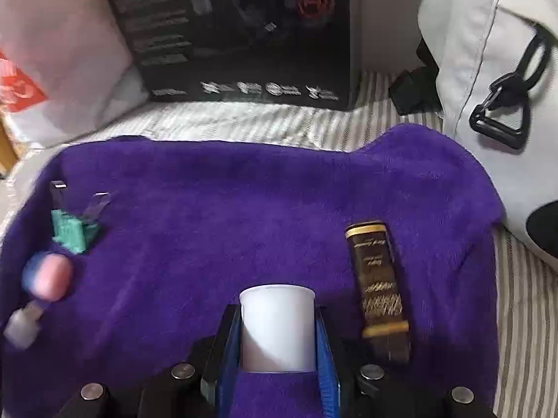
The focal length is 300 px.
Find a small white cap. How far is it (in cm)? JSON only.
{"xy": [276, 326], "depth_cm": 10.2}
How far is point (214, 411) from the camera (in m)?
0.069
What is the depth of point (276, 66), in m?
0.218
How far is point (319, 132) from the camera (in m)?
0.229
